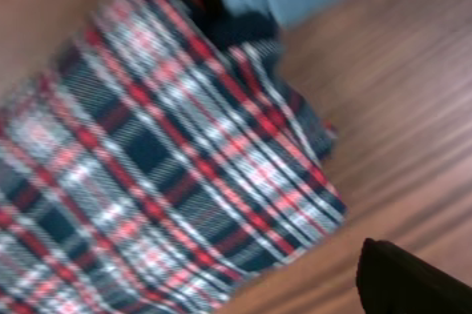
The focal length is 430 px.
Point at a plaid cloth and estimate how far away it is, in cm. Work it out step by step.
Pixel: (133, 188)
Edge pixels: (23, 83), (227, 299)
Span in pixels = sqrt((227 - 23)**2 + (299 - 83)**2) = 297 px
True span ~ 16.2 cm
Depth = focal length * true span / span in pixels = 430 * 16.2 / 297 = 23.5 cm
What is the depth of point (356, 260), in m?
0.26
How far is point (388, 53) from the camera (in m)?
0.24
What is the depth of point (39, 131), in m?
0.23
